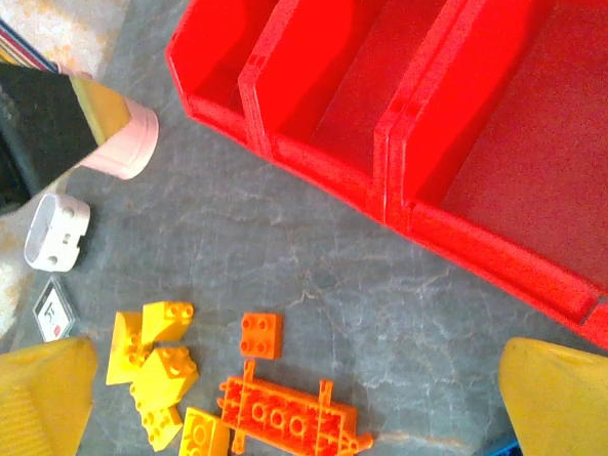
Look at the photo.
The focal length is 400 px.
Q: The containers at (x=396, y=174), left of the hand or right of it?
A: Hmm, right.
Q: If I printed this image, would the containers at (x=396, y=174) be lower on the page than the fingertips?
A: No.
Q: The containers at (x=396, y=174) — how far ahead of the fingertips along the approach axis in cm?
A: Close to 13 centimetres.
